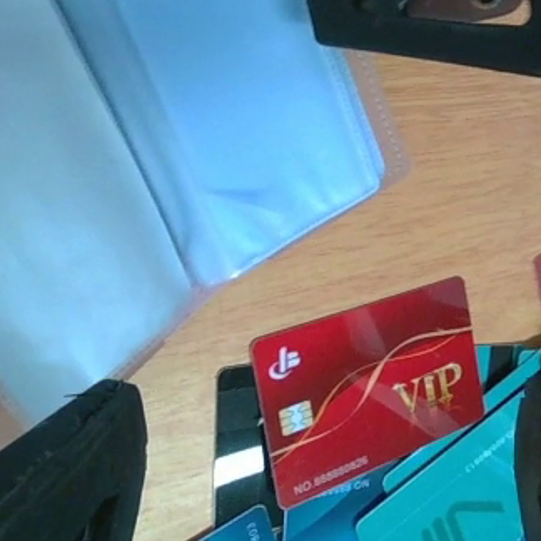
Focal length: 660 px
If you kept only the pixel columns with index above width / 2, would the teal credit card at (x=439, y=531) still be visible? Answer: yes
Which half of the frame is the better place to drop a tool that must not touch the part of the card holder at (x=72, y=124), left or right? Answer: right
